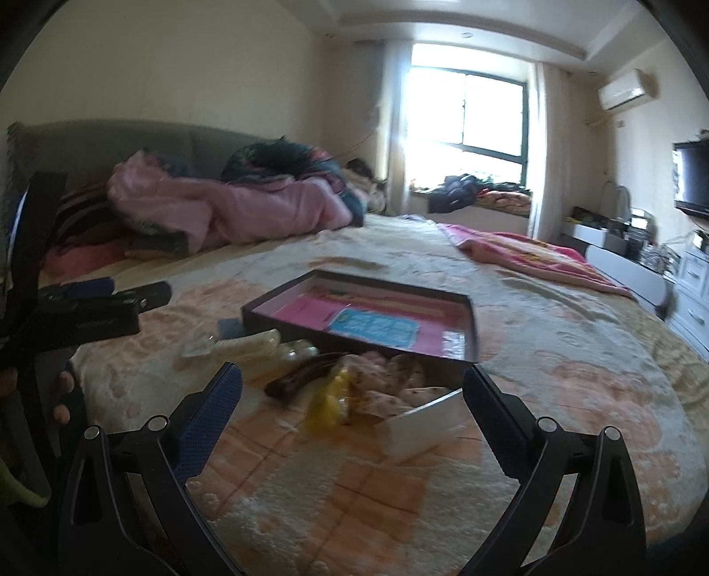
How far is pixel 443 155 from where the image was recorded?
2.978 meters

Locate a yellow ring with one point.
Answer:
(328, 406)

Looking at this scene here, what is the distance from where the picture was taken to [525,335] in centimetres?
39.5

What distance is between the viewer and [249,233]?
33.33 inches

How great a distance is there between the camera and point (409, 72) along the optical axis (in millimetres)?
2180

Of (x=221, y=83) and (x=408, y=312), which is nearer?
(x=408, y=312)

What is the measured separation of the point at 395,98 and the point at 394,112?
0.179 m

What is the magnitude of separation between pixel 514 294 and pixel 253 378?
23.94 inches

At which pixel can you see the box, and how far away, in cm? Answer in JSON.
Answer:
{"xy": [355, 344], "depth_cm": 29.0}

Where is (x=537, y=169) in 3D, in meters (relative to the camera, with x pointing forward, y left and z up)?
(2.245, -2.033, 1.333)

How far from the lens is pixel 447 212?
106.03 inches

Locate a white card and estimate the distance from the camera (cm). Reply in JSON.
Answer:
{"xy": [423, 426], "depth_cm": 18.5}

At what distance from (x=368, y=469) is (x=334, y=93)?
346.8 cm

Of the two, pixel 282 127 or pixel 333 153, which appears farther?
pixel 333 153

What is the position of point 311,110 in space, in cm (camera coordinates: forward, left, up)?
(248.1, 43.7, 196.7)

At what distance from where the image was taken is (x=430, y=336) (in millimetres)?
382

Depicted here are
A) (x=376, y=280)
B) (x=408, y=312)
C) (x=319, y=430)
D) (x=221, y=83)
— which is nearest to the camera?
(x=319, y=430)

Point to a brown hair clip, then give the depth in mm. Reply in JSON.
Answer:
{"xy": [306, 378], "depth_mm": 258}

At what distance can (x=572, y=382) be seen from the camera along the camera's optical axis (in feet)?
0.873

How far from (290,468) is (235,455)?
47mm

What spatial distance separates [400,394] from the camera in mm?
223
